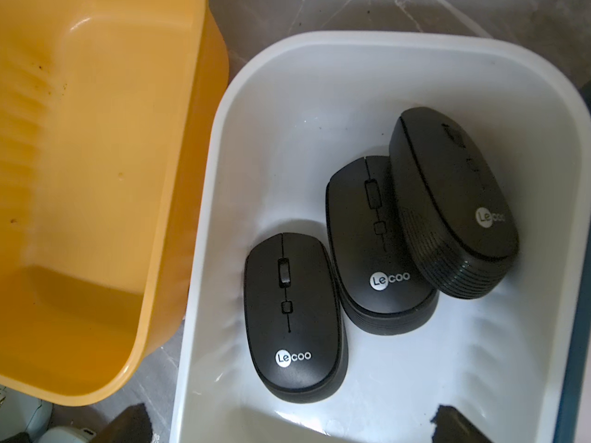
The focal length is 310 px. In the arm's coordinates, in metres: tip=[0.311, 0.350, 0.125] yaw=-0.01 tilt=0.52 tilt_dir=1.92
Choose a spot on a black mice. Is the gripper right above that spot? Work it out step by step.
Black mice: at (291, 304)
Going straight down, the gripper lands at: (310, 344)
Error right in the picture ≈ -0.011 m
Error up in the picture ≈ 0.021 m
Picture right, in the arm's axes = (cos(yaw), sin(yaw)) = (cos(-0.01), sin(-0.01)) = (1.000, -0.010)
Picture up, in the arm's axes = (-sin(yaw), cos(yaw)) = (0.010, 1.000)
Move = error right × picture right + error up × picture up = -0.011 × (1.000, -0.010) + 0.021 × (0.010, 1.000) = (-0.011, 0.021) m
Goal = tip + move = (0.311, 0.350) + (-0.011, 0.021) = (0.300, 0.371) m
Distance to move = √((-0.011)² + 0.021²) = 0.024 m
Lined up (within 0.02 m)? 0.024 ≥ 0.02, so no
